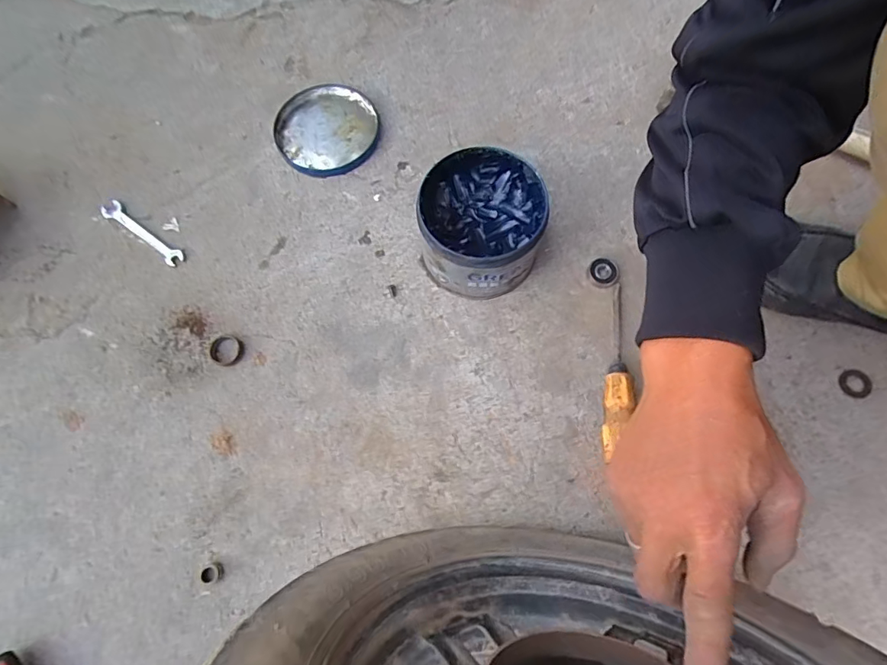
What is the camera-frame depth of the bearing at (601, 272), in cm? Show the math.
Opposite edges: (588, 272), (618, 272)
True span across the line of sight ≈ 3.2 cm
Span in pixels = 618 − 588 = 30 px
Focal length ≈ 480 px
Depth = focal length × true span ÷ span in pixels = 480 × 3.2 ÷ 30 = 51.2 cm
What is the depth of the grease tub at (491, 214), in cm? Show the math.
Opposite edges: (482, 146), (482, 299)
True span across the line of sight ≈ 15.5 cm
Span in pixels = 299 − 146 = 153 px
Depth = focal length × true span ÷ span in pixels = 480 × 15.5 ÷ 153 = 48.6 cm
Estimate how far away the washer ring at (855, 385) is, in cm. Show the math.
Opposite edges: (837, 383), (872, 383)
True span across the line of sight ≈ 3.4 cm
Span in pixels = 872 − 837 = 35 px
Depth = focal length × true span ÷ span in pixels = 480 × 3.4 ÷ 35 = 46.6 cm
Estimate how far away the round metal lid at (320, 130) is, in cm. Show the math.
Opposite edges: (273, 129), (381, 129)
True span across the line of sight ≈ 13.1 cm
Span in pixels = 381 − 273 = 108 px
Depth = focal length × true span ÷ span in pixels = 480 × 13.1 ÷ 108 = 58.2 cm
